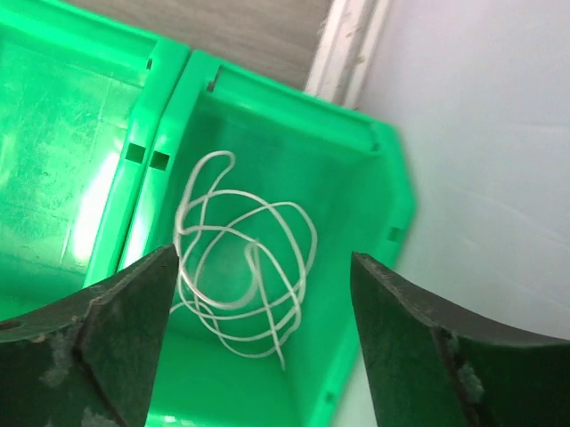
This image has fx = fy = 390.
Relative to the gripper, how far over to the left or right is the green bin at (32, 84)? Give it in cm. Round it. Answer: 13cm left.
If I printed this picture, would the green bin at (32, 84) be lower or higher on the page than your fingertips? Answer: Higher.
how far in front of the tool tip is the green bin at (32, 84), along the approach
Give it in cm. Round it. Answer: 11cm.
